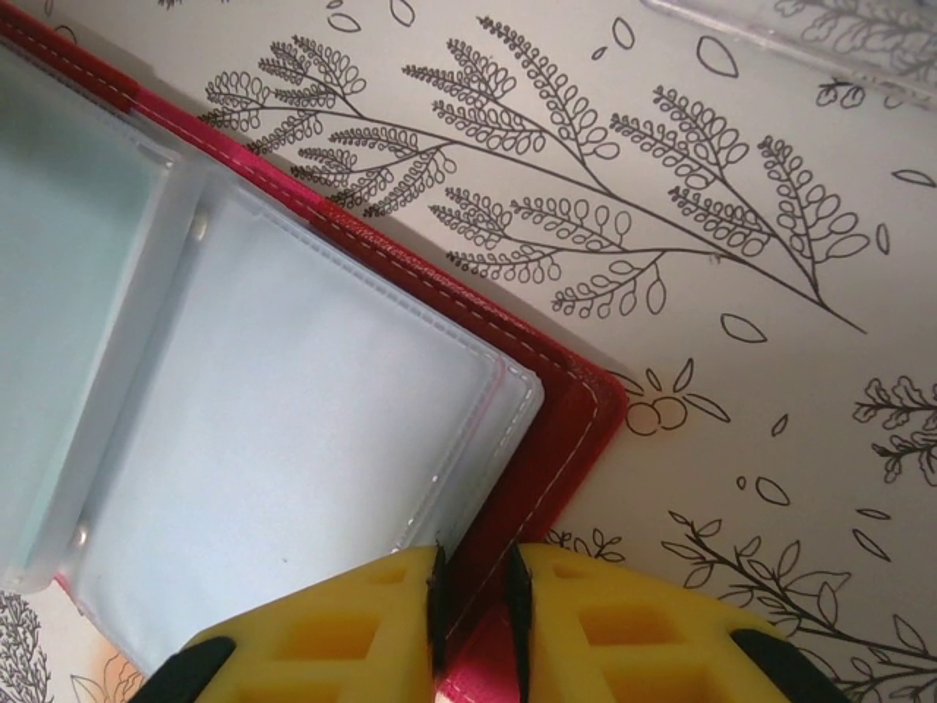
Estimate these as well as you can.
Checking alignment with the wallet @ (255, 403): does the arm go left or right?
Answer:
The wallet @ (255, 403)? left.
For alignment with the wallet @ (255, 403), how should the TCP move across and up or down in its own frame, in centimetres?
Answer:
You'd move 3.8 centimetres left and 2.3 centimetres up.
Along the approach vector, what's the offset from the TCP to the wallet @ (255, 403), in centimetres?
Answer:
The wallet @ (255, 403) is 1.5 centimetres ahead.
